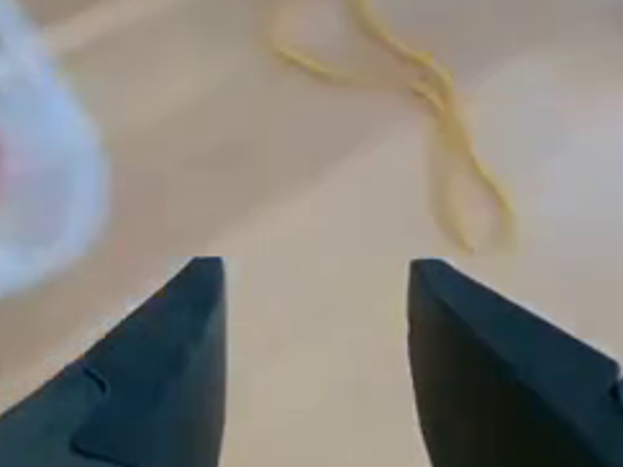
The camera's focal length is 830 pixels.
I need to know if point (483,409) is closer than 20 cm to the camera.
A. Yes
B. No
A
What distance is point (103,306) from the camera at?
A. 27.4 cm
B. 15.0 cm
A
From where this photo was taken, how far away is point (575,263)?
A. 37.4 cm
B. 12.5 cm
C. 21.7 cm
A
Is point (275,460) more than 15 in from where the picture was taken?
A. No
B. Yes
A
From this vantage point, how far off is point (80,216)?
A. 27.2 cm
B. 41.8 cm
A
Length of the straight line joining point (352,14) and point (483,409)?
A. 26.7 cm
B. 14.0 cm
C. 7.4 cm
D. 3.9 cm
A
